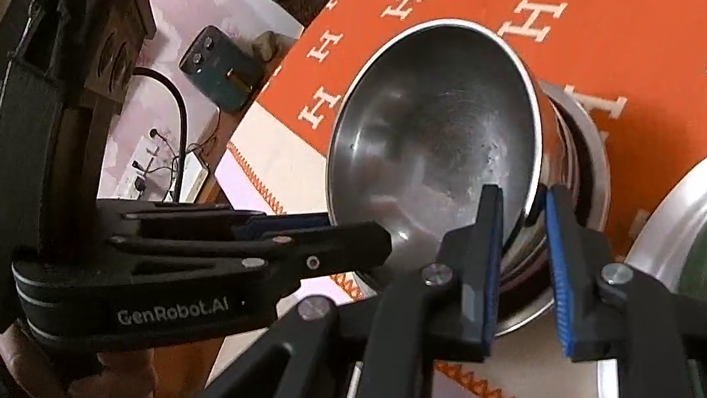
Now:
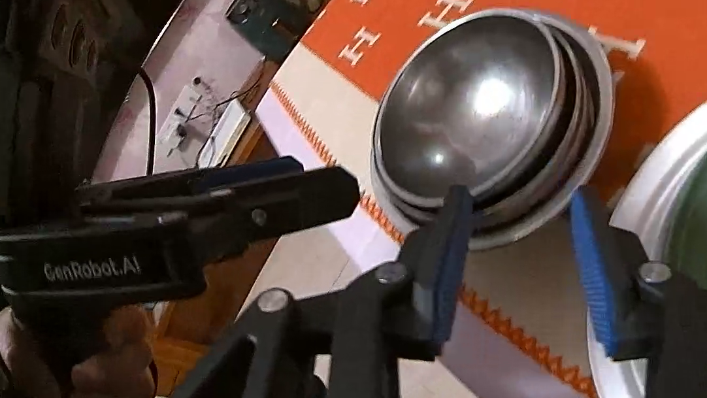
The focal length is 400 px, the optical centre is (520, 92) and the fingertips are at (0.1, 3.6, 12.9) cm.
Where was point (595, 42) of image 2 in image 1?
[575, 102]
